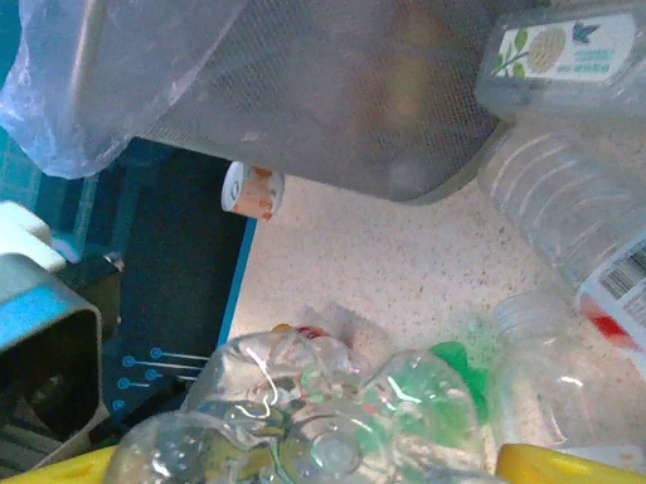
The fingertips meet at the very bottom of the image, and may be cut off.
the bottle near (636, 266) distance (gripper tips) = 18.0 cm
